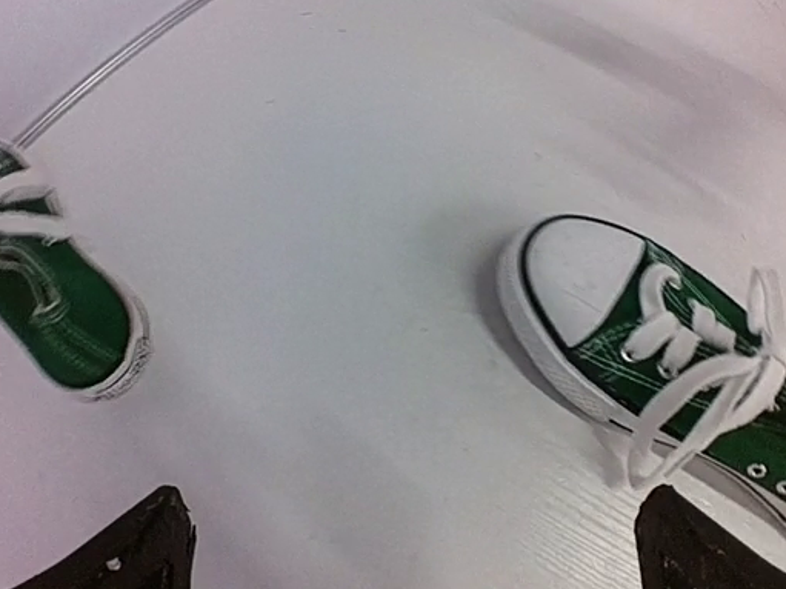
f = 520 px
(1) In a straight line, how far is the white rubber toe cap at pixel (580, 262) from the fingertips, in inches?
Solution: ~6.3 inches
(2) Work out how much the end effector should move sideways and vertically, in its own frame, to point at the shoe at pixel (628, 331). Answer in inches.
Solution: 3.5 inches to the right, then 1.3 inches down
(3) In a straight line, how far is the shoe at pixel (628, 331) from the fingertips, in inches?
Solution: ~5.8 inches
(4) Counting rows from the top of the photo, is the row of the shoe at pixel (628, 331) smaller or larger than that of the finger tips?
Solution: smaller
